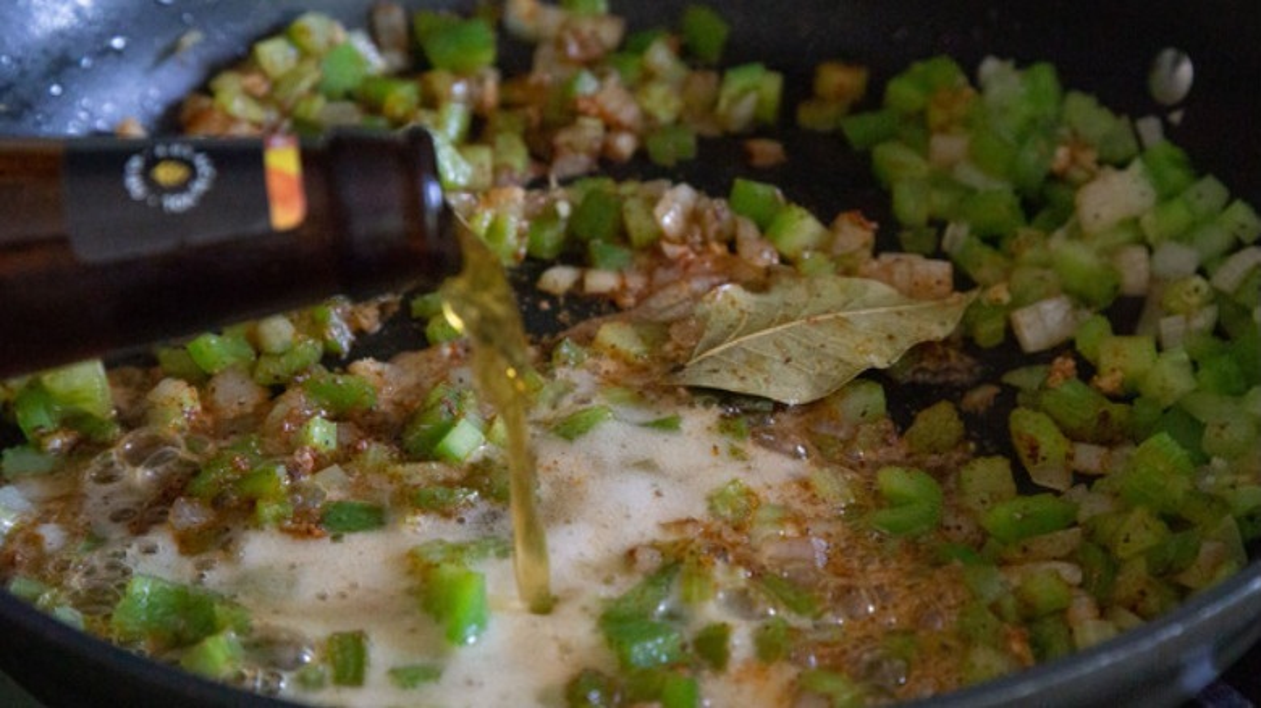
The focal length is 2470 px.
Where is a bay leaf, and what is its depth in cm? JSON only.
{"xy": [809, 335], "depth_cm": 45.1}
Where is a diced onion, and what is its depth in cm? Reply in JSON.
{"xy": [1114, 198], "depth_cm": 48.5}
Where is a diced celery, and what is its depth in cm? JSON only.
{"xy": [170, 613], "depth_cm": 39.4}
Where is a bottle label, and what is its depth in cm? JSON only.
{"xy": [177, 193], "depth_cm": 35.1}
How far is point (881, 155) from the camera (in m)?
0.504
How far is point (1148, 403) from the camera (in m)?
0.443
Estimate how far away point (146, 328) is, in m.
0.359
